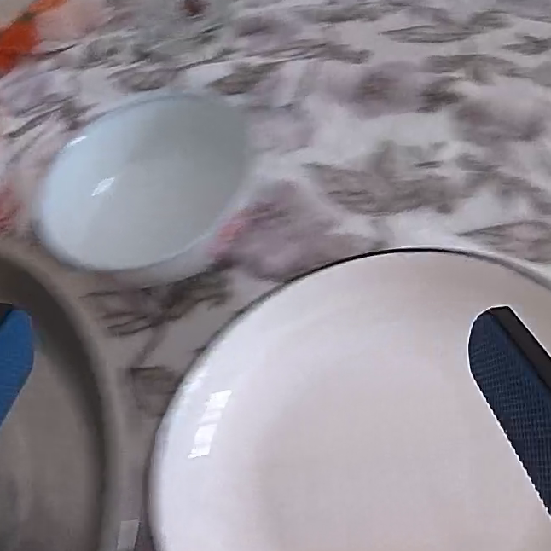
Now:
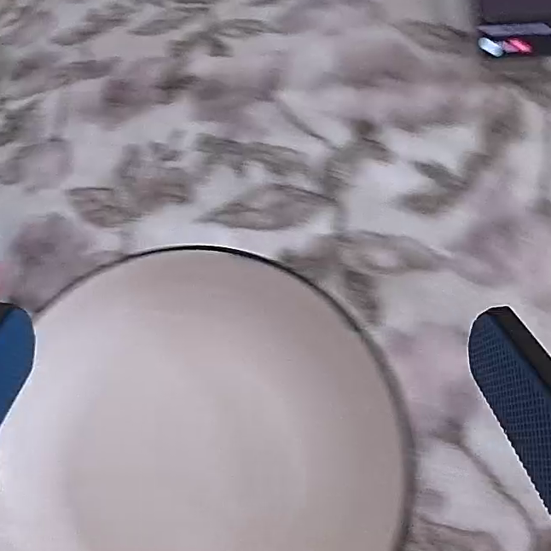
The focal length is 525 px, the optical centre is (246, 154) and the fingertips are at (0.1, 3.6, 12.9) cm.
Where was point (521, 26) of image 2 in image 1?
out of view
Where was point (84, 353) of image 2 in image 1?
[321, 334]
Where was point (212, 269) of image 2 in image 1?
[494, 282]
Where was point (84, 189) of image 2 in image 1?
[331, 168]
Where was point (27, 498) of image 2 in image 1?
[216, 478]
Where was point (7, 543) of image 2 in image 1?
[184, 524]
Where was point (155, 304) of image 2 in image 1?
[423, 302]
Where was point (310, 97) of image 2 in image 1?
out of view
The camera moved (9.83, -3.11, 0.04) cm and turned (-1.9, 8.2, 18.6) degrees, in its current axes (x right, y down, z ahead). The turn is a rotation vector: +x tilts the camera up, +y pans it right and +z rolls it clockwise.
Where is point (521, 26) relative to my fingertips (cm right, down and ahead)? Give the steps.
Match in image 1: out of view, so can't triangulate
Estimated depth ≈ 22.4 cm
Right of the camera ≈ 13.3 cm
Down from the camera ≈ -6.2 cm
Offset = (right, down, depth) - fingertips = (13.3, -6.2, 22.4) - (0.1, 3.6, 12.9) = (13.2, -9.8, 9.5) cm
Would closing now pinch that exact spot? no
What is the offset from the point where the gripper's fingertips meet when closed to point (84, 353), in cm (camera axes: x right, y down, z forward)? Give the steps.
Match in image 1: (321, 334)
Lens distortion: too large to triangulate
Estimated depth ≈ 21.5 cm
Right of the camera ≈ -7.3 cm
Down from the camera ≈ 8.9 cm
Offset = (right, down, depth) - fingertips = (-7.3, 8.9, 21.5) - (0.1, 3.6, 12.9) = (-7.4, 5.3, 8.6) cm
Would closing now pinch that exact spot? no
